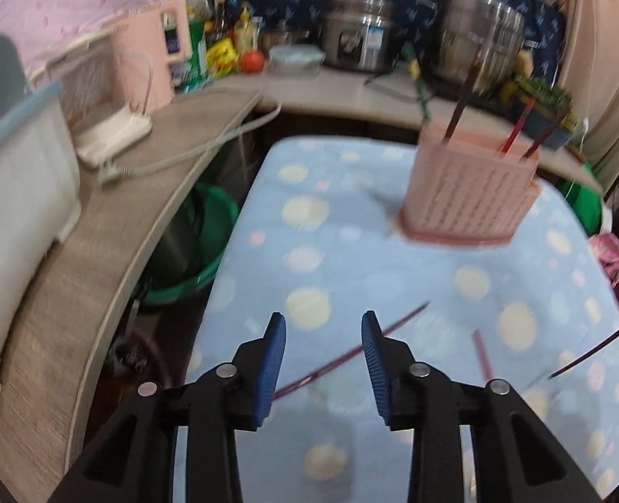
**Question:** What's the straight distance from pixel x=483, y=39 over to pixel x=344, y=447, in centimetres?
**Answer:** 89.3 cm

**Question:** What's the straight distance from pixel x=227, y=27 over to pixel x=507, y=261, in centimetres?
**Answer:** 102.4 cm

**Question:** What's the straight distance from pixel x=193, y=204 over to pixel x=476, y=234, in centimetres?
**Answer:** 55.8 cm

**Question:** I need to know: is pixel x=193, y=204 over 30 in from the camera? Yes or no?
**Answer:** no

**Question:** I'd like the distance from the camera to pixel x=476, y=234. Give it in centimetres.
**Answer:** 31.2 cm

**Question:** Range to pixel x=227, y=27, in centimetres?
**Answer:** 66.3 cm

